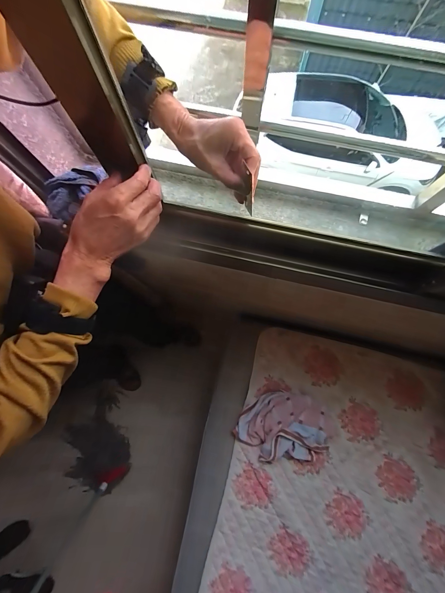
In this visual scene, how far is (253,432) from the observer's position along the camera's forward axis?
784 mm

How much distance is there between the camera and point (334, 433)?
792mm

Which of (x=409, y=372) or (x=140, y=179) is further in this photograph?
(x=409, y=372)

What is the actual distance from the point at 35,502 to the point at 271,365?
51.69 inches

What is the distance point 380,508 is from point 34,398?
1014mm

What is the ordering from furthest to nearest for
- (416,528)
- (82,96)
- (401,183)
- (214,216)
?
(416,528) > (401,183) > (214,216) > (82,96)

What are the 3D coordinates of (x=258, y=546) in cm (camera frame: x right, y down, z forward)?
(11.1, 77.6, 76.2)

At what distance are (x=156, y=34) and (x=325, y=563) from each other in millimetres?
1276

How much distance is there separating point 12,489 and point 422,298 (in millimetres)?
1787

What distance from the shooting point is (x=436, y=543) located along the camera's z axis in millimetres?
763

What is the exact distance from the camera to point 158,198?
31.8 cm

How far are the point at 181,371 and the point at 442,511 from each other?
1.100m

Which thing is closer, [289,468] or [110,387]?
[289,468]

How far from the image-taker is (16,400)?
26.3 cm

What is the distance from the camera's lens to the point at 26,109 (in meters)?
0.407

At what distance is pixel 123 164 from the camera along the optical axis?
318mm

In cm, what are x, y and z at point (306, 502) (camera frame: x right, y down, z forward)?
(26.4, 65.2, 77.8)

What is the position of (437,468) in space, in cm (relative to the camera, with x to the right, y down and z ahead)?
(70.1, 56.3, 80.2)

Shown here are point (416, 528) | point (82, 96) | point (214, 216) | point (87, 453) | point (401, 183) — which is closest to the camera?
point (82, 96)

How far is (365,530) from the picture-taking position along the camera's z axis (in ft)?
2.503

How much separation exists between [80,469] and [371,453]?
1270mm

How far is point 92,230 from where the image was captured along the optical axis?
0.950ft

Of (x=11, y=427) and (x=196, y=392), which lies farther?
(x=196, y=392)
